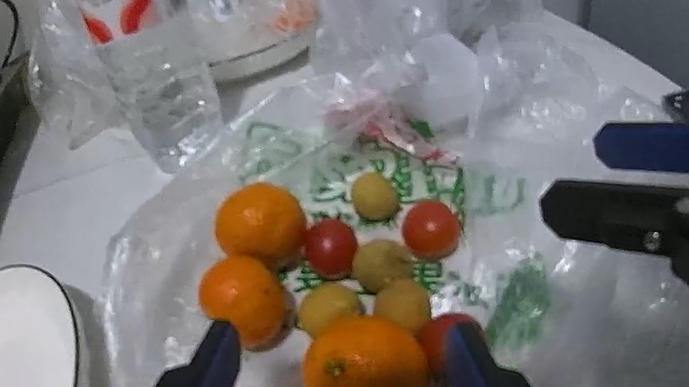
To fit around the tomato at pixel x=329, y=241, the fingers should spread 24mm.
